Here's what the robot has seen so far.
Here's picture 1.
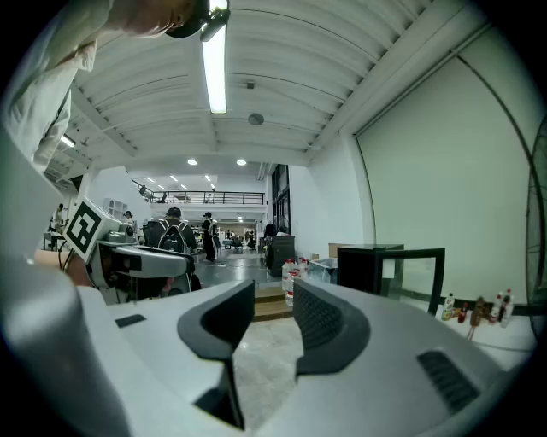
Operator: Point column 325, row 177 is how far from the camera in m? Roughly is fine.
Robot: 2.1
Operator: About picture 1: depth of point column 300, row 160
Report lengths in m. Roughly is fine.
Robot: 2.6
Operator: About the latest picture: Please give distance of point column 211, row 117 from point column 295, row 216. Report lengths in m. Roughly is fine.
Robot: 2.8
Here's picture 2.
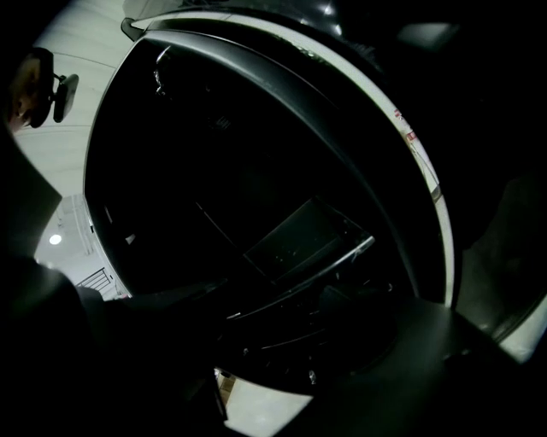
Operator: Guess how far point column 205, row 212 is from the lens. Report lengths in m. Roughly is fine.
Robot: 0.4
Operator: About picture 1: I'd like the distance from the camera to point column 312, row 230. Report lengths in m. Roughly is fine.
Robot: 2.5
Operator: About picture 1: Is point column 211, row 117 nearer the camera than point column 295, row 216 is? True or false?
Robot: True.
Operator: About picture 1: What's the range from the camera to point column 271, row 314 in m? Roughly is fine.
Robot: 1.4
